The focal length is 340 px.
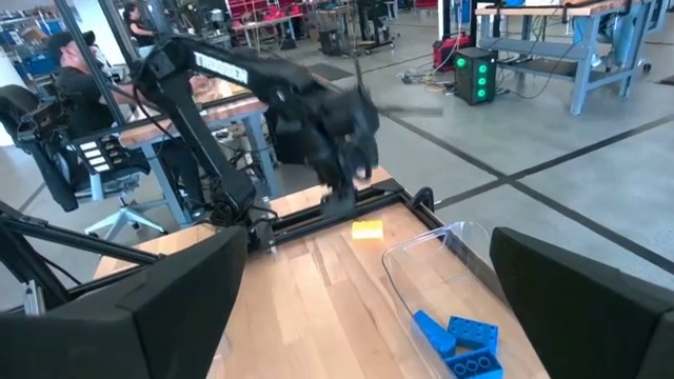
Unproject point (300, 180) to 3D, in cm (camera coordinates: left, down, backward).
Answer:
(27.4, -4.6, -266.2)

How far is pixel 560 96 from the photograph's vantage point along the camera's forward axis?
3.36 metres

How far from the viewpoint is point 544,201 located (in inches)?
79.74

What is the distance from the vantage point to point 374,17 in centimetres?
576.5

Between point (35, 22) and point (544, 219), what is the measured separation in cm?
540.0

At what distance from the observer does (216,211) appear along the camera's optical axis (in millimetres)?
683

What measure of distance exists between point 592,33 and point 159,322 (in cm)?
356.7

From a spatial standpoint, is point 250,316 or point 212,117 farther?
point 212,117

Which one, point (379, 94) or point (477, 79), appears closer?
point (477, 79)

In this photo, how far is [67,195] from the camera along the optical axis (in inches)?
69.05

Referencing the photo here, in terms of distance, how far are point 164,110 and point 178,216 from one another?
62.78 inches

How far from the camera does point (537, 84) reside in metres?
3.73

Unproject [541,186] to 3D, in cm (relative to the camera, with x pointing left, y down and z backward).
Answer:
(-131.6, 0.3, -215.2)

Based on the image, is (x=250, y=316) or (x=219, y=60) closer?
(x=219, y=60)

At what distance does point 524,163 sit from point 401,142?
1017 mm

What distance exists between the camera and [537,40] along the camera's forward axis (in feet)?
10.90

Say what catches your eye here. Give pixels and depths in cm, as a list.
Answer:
- blue blocks (459, 342): 46.0 cm

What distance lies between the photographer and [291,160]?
2912 millimetres
